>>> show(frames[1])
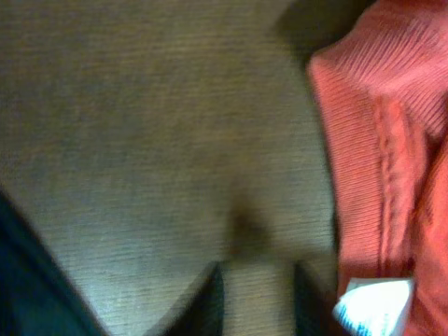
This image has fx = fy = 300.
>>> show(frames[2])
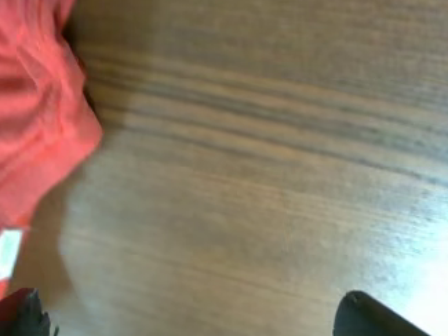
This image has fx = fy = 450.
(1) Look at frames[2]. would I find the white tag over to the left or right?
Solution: left
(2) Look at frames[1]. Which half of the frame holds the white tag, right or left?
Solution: right
